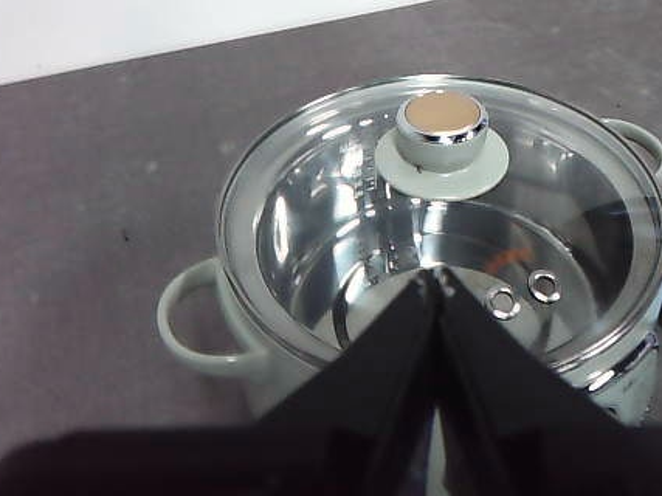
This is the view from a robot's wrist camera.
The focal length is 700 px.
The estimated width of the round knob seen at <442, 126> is 4.4 cm.
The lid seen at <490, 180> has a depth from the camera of 34.7 cm.
